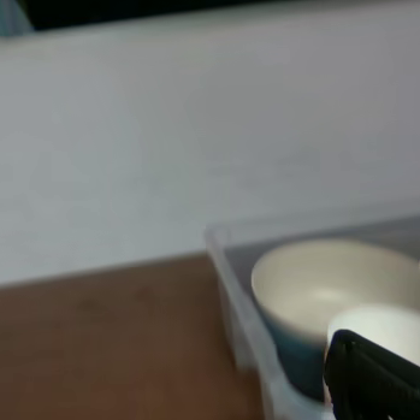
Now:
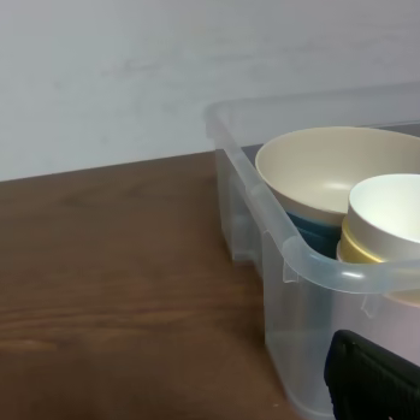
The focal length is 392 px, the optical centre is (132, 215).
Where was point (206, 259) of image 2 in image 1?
[212, 366]
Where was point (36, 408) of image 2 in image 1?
out of view
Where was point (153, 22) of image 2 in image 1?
[159, 143]
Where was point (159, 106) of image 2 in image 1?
[166, 212]
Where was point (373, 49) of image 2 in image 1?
[356, 160]
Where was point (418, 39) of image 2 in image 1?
[394, 150]
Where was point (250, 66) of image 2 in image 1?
[247, 177]
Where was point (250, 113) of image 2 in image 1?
[246, 234]
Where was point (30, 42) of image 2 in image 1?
[53, 162]
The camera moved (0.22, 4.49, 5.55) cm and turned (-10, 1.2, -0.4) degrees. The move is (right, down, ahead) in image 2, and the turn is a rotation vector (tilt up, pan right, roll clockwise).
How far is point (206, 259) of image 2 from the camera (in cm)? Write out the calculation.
Match in image 1: (212, 366)
Lens distortion: small
Corrected for the turn = (212, 366) rotated by (10, -1.2, 0.4) degrees = (199, 292)
Shift in y = 292 − 259 = 33 px
Pixels from centre = 292 − 215 = 77 px
Depth = (focal length × move down − pixels from centre × move ahead) / shift = (392 × 4.49 − 77 × 5.55) / 33 = (1760.08 − 427.35) / 33 = 1332.73 / 33 = 40.4 cm
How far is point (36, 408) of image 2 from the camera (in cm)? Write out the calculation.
Match in image 1: out of view, so can't triangulate
Depth by eye ≈ 27.2 cm
